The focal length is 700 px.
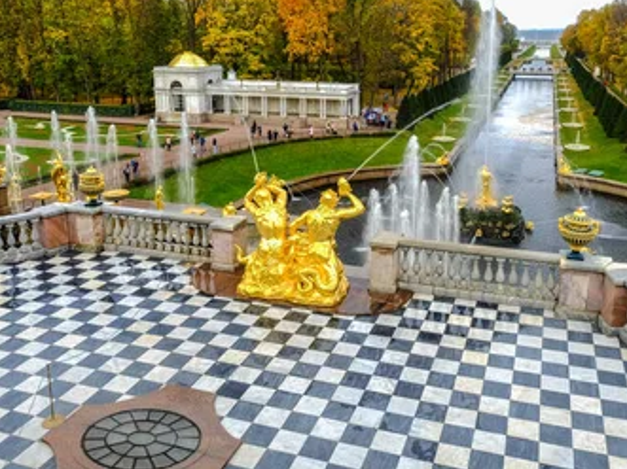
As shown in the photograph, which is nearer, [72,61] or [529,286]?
[529,286]

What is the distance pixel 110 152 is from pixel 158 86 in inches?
674

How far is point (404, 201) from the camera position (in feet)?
129

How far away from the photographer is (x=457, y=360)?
1178cm

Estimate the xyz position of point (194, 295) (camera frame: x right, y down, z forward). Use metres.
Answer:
(-2.44, 1.26, 14.57)

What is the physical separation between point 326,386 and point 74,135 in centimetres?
5229

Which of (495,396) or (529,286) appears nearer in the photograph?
(495,396)

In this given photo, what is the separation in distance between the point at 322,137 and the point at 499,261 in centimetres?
4121

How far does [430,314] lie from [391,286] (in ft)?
4.05

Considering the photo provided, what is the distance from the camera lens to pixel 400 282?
48.5 ft

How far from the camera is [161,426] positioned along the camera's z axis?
9.90 metres

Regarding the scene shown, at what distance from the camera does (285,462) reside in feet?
30.0

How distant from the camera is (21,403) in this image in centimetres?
1050

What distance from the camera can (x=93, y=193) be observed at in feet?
56.0

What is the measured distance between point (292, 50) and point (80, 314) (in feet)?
196

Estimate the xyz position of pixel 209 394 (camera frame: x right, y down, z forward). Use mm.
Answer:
(-1569, 2417, 10735)

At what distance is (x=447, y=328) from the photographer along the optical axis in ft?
42.7

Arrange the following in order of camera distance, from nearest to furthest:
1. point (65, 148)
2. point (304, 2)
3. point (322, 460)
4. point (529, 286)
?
1. point (322, 460)
2. point (529, 286)
3. point (65, 148)
4. point (304, 2)

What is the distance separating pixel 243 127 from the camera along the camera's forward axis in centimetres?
6126

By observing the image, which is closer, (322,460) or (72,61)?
(322,460)

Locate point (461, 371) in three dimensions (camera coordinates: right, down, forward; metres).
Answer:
(2.41, 2.23, 11.39)

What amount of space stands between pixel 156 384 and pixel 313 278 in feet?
13.6

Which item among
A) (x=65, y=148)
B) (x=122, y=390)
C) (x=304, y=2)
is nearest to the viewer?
(x=122, y=390)
